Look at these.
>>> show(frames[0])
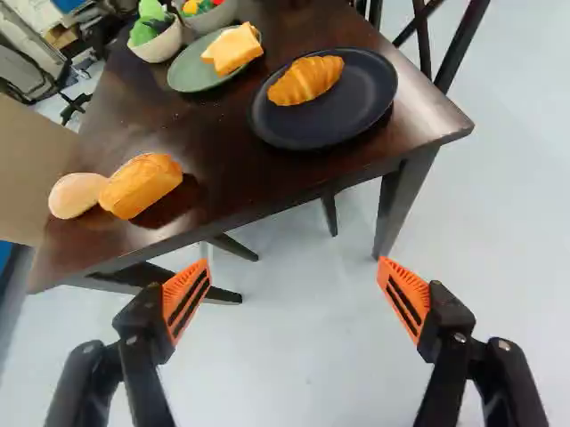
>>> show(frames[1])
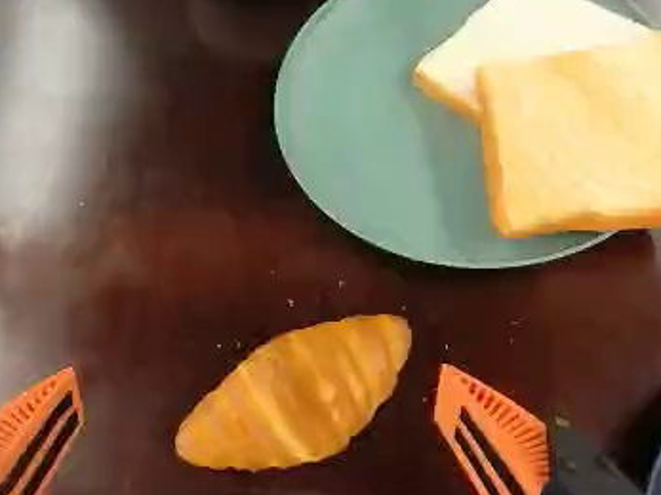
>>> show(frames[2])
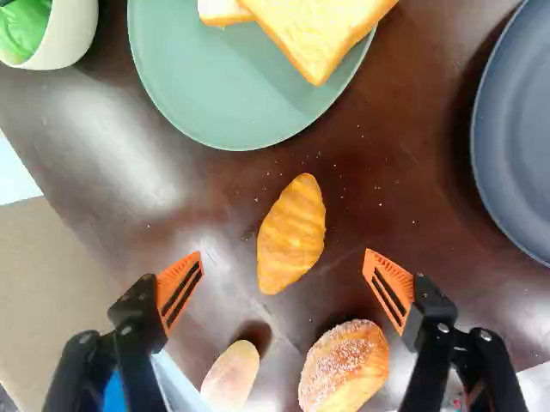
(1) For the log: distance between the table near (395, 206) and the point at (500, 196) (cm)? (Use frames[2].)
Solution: About 7.7 centimeters.
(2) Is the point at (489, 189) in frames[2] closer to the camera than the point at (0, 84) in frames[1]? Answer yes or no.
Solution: Yes.
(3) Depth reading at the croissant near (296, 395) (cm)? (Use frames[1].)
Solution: About 22.5 centimeters.
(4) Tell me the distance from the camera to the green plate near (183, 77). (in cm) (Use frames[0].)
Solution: About 53.3 centimeters.
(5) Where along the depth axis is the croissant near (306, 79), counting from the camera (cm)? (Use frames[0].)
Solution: About 35.7 centimeters.
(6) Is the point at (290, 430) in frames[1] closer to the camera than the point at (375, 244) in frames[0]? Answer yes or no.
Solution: Yes.
